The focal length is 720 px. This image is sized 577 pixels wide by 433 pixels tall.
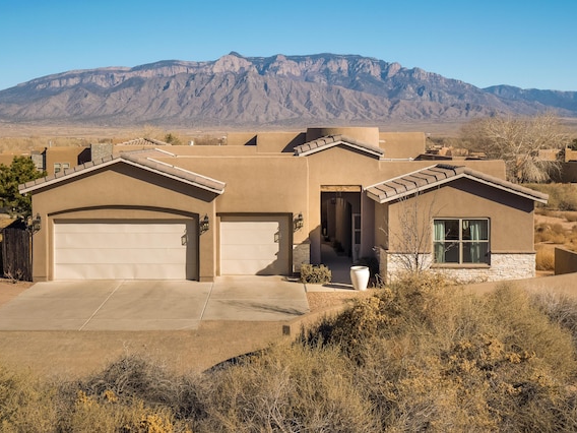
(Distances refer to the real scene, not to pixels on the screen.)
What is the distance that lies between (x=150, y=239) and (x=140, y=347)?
7.99 m

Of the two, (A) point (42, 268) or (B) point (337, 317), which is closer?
(B) point (337, 317)

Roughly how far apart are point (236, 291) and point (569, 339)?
1031 centimetres

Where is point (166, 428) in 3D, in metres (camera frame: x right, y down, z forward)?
(-1.41, 2.44, 8.25)

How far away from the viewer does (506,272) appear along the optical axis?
2118 centimetres

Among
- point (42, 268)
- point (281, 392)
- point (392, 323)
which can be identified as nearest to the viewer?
point (281, 392)

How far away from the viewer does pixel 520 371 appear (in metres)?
10.3

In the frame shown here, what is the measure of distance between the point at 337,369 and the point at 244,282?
11873mm

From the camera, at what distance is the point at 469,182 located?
2126cm

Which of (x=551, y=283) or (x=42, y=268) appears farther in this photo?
(x=42, y=268)

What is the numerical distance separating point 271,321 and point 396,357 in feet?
23.3

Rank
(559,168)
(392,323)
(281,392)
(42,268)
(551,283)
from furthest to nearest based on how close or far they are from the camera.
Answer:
(559,168), (42,268), (551,283), (392,323), (281,392)

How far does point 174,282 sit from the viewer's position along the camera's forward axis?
2162cm

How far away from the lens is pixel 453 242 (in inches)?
839

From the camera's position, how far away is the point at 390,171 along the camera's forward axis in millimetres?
24228

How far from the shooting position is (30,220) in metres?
21.7

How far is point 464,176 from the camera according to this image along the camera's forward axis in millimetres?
21083

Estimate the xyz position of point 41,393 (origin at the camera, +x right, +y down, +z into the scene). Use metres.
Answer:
(-3.18, 2.28, 9.21)

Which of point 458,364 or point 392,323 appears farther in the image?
point 392,323

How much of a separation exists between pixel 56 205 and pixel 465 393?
15518 millimetres

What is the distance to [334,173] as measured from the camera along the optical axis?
79.6ft

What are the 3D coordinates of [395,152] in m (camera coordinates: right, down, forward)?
(4.84, -2.87, 32.58)

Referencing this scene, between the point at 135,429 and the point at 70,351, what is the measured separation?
23.5 feet
